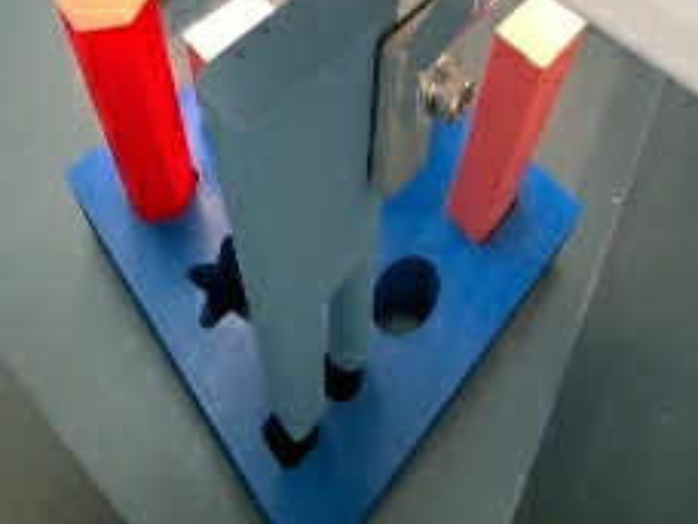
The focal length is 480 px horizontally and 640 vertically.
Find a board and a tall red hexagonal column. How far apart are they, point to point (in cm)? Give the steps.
Board: pixel (411, 406), depth ≈ 23.8 cm
Tall red hexagonal column: pixel (133, 93), depth ≈ 22.3 cm
Difference in the image plane ≈ 17.4 cm
Depth difference = 23.8 - 22.3 = 1.5 cm
Distance = √(difference in the image plane² + depth difference²) = √(17.4² + 1.5²) = 17.5 cm
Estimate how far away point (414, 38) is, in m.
0.11
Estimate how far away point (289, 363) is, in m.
0.18
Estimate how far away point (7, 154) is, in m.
0.36
